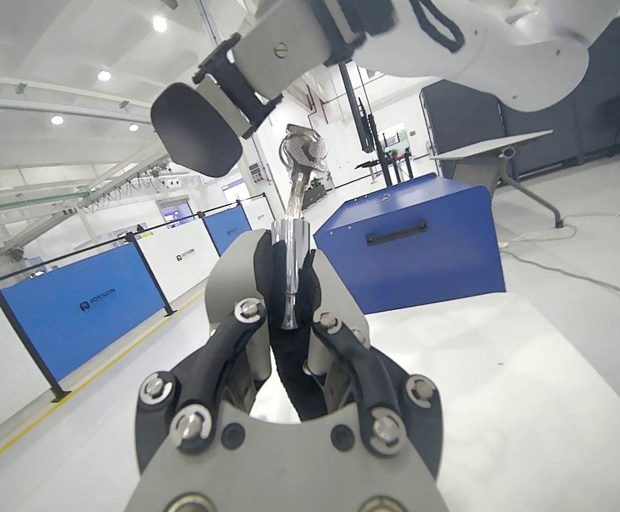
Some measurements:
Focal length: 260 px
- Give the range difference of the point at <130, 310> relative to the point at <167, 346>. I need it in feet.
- 1.5 feet, approximately.
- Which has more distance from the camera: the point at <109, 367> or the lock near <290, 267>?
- Farther: the point at <109, 367>
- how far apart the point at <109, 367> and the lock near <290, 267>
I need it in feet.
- Around 10.4 feet.
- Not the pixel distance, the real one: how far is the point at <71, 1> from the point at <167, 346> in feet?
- It's about 15.9 feet.
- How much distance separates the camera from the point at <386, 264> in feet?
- Its depth is about 2.2 feet.
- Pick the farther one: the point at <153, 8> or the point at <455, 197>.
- The point at <153, 8> sits farther back.
